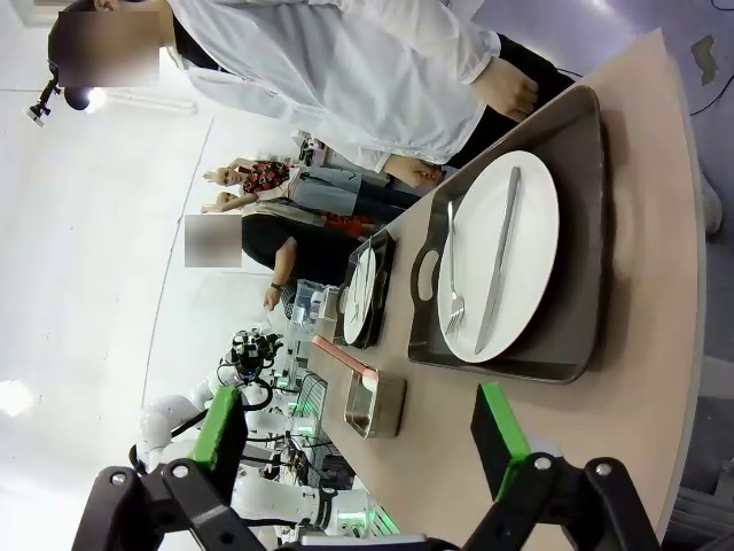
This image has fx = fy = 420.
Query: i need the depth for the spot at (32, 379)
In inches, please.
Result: 141.9 inches.
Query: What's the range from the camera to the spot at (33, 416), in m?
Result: 3.540 meters.
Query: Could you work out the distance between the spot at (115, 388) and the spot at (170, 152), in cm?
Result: 280.9 centimeters.
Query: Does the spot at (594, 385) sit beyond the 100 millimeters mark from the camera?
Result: Yes.
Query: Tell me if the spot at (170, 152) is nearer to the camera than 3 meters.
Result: No.
